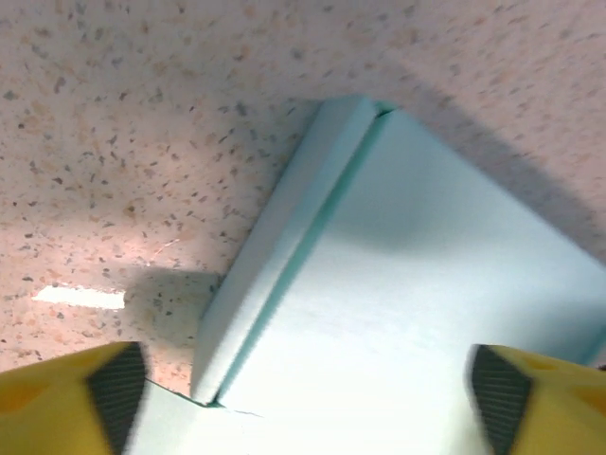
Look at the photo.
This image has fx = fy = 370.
Between the spot at pixel (117,86) and the spot at pixel (169,241), which is nearer the lens? Tell me briefly.
Answer:
Closer: the spot at pixel (117,86)
From the camera, how far is the box at pixel (407,285)? I need it in centimeters. Answer in a sentence.
Answer:
I'd say 12.0 centimetres.
If you measured straight from the spot at pixel (117,86) to the box at pixel (407,285) with a ruler, what would you get? I need it in centimeters. Tell me briefly.
Answer:
roughly 11.1 centimetres
